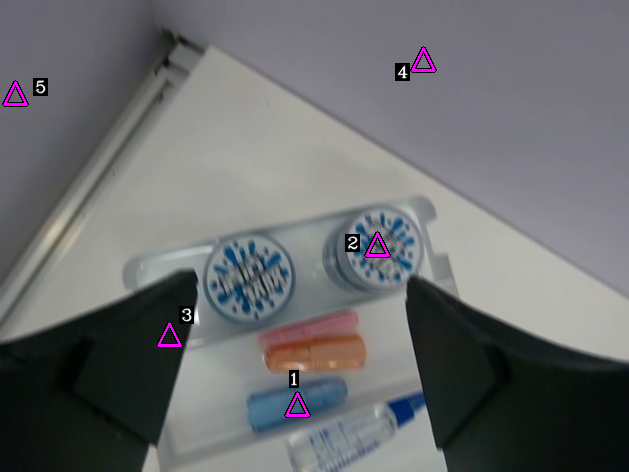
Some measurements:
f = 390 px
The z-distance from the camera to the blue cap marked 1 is 0.315 metres.
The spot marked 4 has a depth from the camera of 0.252 metres.
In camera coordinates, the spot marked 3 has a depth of 0.124 metres.
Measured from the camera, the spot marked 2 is 0.287 metres away.
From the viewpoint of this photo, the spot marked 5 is 0.250 metres away.
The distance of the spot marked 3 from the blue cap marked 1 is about 0.220 metres.
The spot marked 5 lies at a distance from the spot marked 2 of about 0.265 metres.
